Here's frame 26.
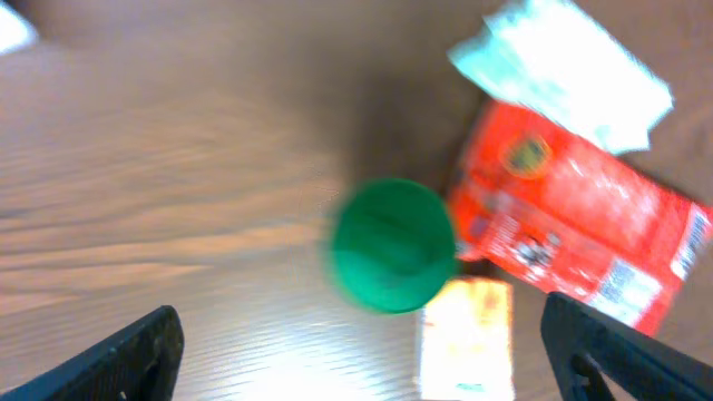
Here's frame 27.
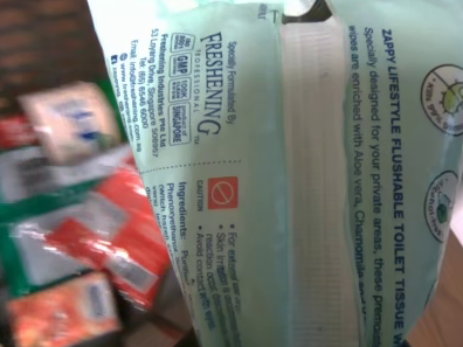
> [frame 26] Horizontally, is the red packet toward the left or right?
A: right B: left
A
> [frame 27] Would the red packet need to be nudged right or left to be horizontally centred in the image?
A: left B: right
B
